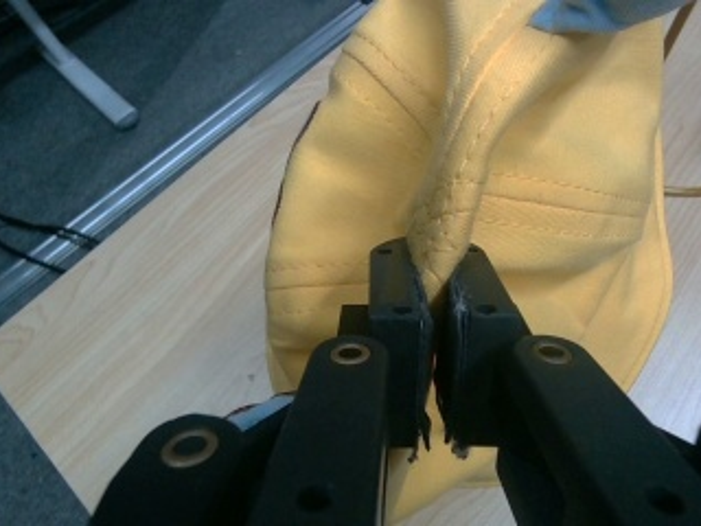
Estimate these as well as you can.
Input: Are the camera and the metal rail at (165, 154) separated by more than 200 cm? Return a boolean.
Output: false
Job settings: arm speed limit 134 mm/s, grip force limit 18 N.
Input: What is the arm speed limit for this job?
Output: 134 mm/s
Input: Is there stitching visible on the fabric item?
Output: Yes, lines of stitching run across the fabric.
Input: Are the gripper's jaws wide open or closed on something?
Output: The jaws are closed on a fold of fabric.
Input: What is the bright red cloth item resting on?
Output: The cloth item is yellow, not red; it's on a light wood-look table.
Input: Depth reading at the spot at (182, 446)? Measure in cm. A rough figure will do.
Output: 6 cm
